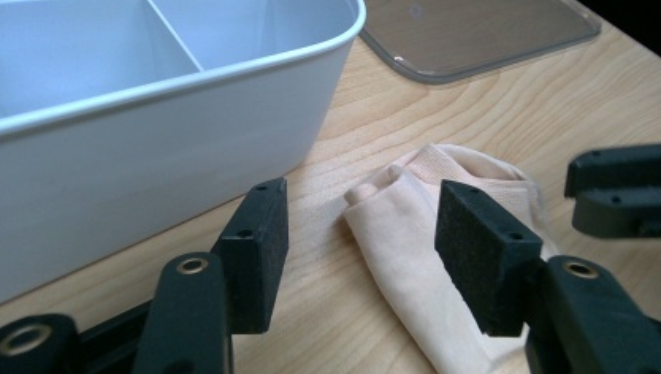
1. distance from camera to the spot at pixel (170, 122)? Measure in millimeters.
Looks like 89 mm.
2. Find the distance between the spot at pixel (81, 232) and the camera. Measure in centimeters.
10.5 cm, roughly.
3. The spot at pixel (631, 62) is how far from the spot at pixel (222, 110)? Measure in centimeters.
About 44.2 cm.
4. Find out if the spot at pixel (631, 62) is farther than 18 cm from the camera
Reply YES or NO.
YES
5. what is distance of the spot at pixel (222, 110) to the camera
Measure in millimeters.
The depth is 98 mm.
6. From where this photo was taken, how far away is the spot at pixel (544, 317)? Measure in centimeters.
6.4 cm or so.
